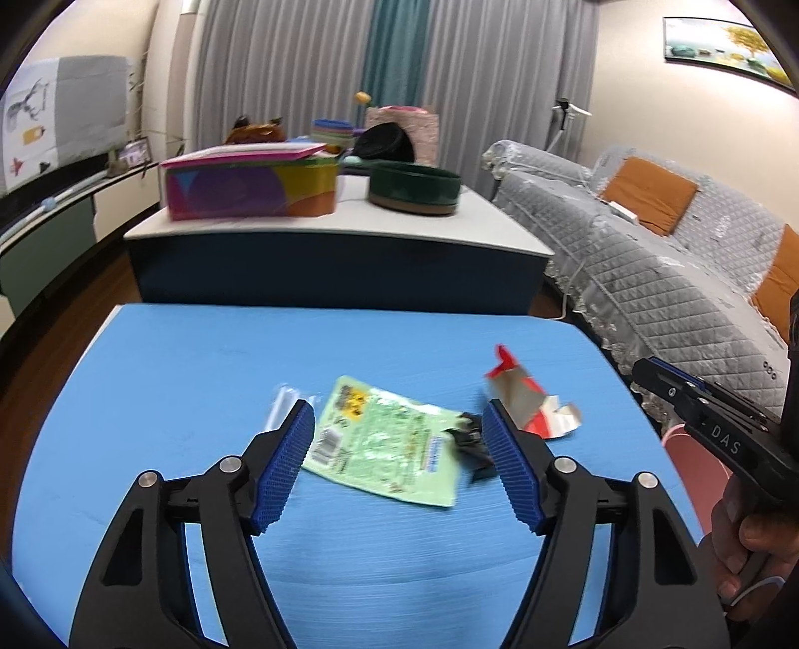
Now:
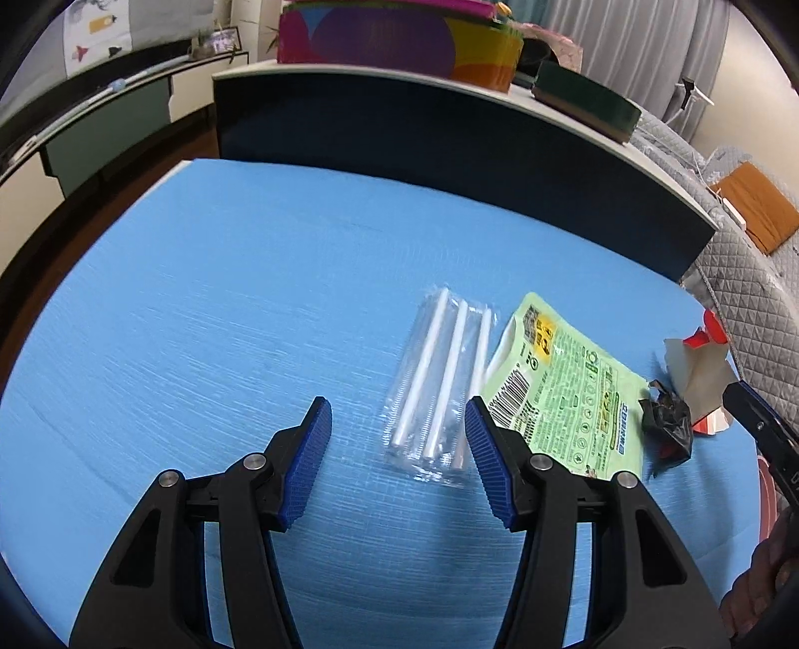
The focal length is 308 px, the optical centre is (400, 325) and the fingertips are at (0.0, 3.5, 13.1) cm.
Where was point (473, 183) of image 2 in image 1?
[318, 292]
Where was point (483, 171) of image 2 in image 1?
[321, 284]
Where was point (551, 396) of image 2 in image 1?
[362, 442]
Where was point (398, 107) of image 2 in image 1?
[249, 251]
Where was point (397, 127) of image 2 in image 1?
[253, 266]
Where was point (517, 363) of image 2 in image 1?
[328, 424]
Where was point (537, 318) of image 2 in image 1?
[350, 392]
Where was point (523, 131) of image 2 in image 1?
[343, 245]
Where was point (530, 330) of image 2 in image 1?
[341, 402]
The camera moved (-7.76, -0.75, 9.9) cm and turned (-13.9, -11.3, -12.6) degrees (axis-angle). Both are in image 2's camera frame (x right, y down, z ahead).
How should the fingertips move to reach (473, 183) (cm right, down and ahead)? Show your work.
Same point in image 1: (318, 292)
Lens distortion: too large to triangulate
Estimated depth ≈ 25.5 cm
Right of the camera ≈ 6.7 cm
Down from the camera ≈ -12.9 cm
From the fingertips = (right, down, depth) − fingertips = (6.7, -12.9, 25.5) − (0.0, 3.5, 13.1) = (6.7, -16.4, 12.4) cm
Is that point where the fingertips would close? no
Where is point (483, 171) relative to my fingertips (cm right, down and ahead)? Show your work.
Same point in image 1: (321, 284)
Lens distortion: too large to triangulate
Estimated depth ≈ 24.4 cm
Right of the camera ≈ 7.5 cm
Down from the camera ≈ -13.8 cm
From the fingertips = (right, down, depth) − fingertips = (7.5, -13.8, 24.4) − (0.0, 3.5, 13.1) = (7.5, -17.3, 11.3) cm
Is that point where the fingertips would close? no
